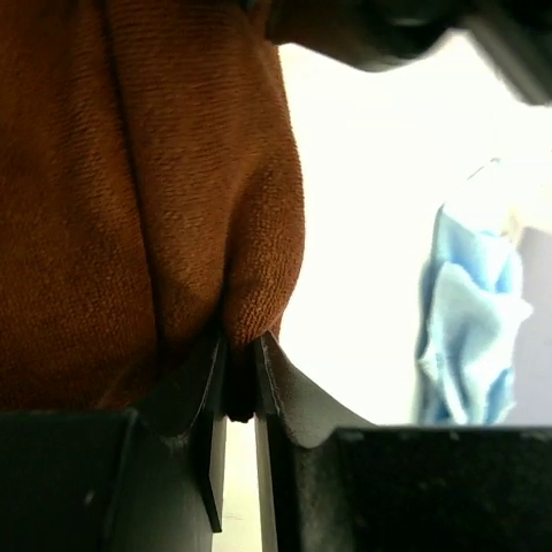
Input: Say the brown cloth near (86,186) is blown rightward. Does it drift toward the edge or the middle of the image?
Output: the middle
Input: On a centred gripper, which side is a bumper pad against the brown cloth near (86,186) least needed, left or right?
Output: right
